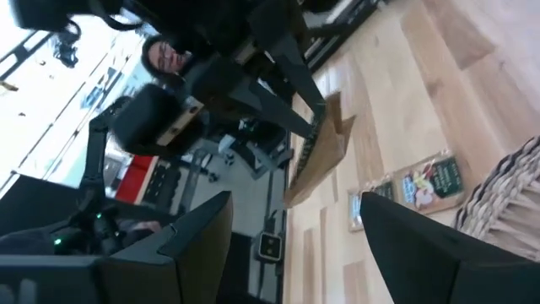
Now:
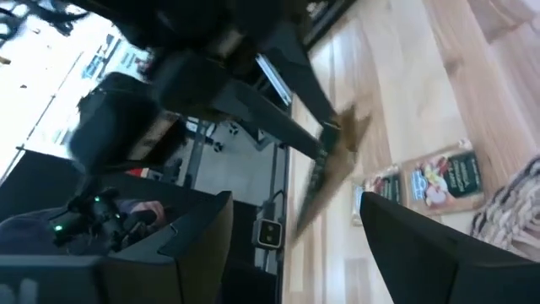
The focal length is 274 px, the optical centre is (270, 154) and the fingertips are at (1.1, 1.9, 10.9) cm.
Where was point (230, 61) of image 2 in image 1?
[246, 67]
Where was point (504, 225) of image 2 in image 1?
[482, 216]
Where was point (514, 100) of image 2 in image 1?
[483, 113]
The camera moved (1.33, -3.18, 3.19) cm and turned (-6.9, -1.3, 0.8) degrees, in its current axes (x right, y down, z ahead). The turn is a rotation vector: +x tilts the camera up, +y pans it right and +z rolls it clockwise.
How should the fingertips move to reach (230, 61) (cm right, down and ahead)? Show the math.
Match in image 1: (246, 67)
Lens distortion: small
Corrected for the turn = (246, 67) rotated by (6.9, 1.3, -0.8) degrees = (250, 30)
Disparity in y = 30 - 61 = -31 px
Pixels from centre = 30 - 154 = -124 px
Depth = (focal length * move down - pixels from centre * move ahead) / disparity = (274 * (-3.18) - (-124) * 3.19) / (-31) = (-871.32 - (-395.56)) / (-31) = -475.76 / (-31) = 15.3 cm
Right of the camera = (x - centre x) * depth / focal length = (230 - 270) * 15.3 / 274 = -2.2 cm
Down from the camera = (y - centre y) * depth / focal length = (61 - 154) * 15.3 / 274 = -5.2 cm
Offset = (right, down, depth) - fingertips = (-2.2, -5.2, 15.3) - (1.1, 1.9, 10.9) = (-3.3, -7.1, 4.4) cm
Between the fingers? no
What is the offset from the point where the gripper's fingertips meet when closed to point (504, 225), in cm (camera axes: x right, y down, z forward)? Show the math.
Match in image 1: (482, 216)
Lens distortion: small
Corrected for the turn = (482, 216) rotated by (6.9, 1.3, -0.8) degrees = (489, 180)
Disparity in y = 180 - 225 = -45 px
Pixels from centre = 180 - 154 = 26 px
Depth = (focal length * move down - pixels from centre * move ahead) / disparity = (274 * (-3.18) - 26 * 3.19) / (-45) = (-871.32 - 82.94) / (-45) = -954.26 / (-45) = 21.2 cm
Right of the camera: about 18.4 cm
Down from the camera: about 5.6 cm
Offset = (right, down, depth) - fingertips = (18.4, 5.6, 21.2) - (1.1, 1.9, 10.9) = (17.3, 3.7, 10.3) cm
Between the fingers? no
